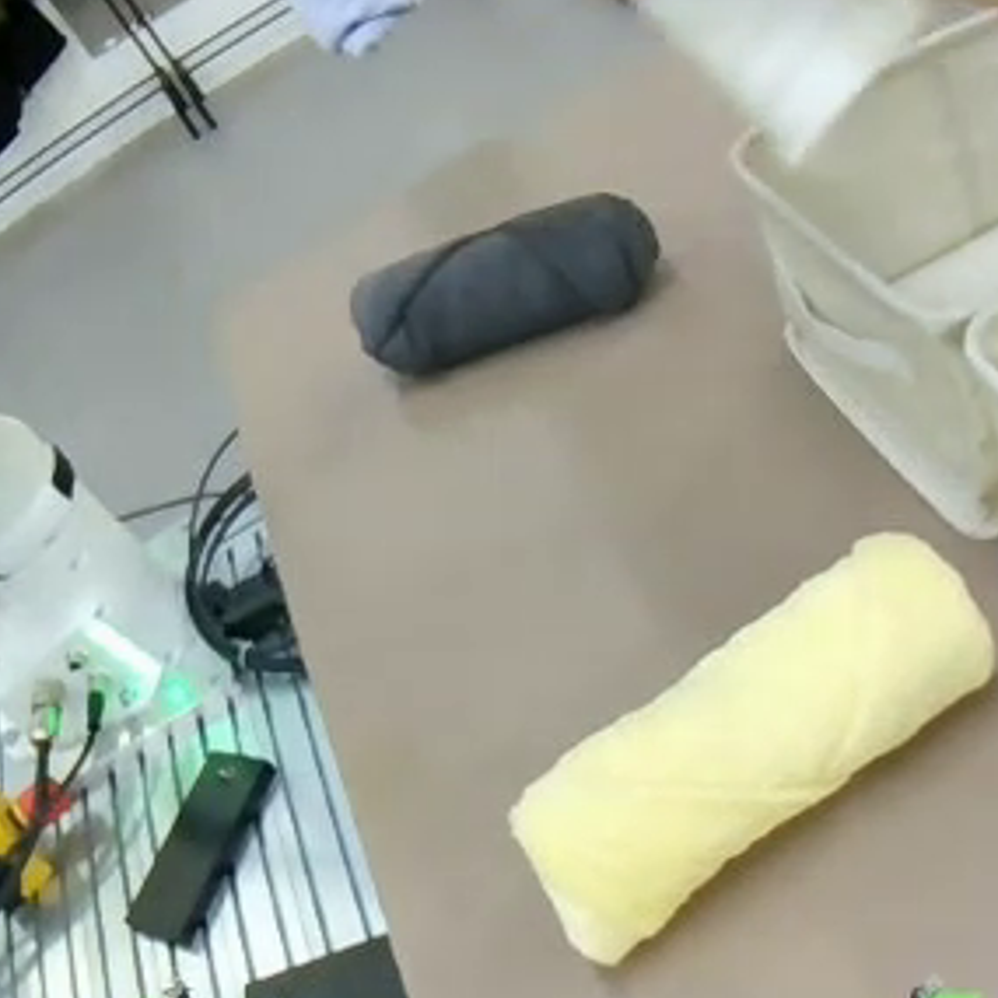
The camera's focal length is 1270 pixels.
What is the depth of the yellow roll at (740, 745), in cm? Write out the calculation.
True size ≈ 21.8 cm
Edge pixels: (546, 892), (960, 581)
Apparent size = √((960 − 546)² + (892 − 581)²) = 518 px
Depth = focal length × true size / apparent size = 1270 × 21.8 / 518 = 53.4 cm
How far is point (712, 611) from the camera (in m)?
0.652
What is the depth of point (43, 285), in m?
3.629
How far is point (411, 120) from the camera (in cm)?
318.0
